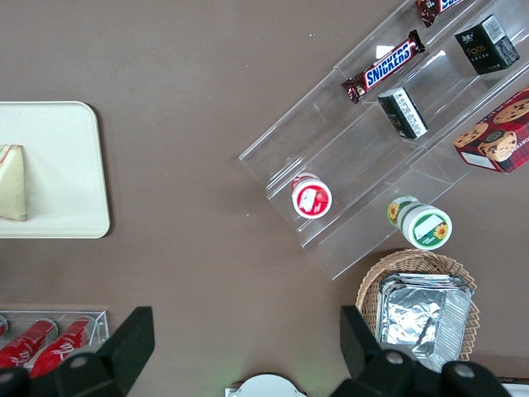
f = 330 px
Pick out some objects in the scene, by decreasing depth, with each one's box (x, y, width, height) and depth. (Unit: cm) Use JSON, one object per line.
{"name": "round wicker basket", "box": [356, 250, 123, 111], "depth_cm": 63.6}
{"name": "silver foil package", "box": [375, 274, 99, 98], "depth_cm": 59.7}
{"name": "clear plastic bin", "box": [240, 0, 289, 278], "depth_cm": 59.6}
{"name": "small black box", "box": [378, 88, 50, 51], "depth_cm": 42.6}
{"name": "white round object", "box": [292, 178, 40, 41], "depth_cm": 41.3}
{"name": "white round object", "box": [398, 204, 54, 46], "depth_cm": 37.9}

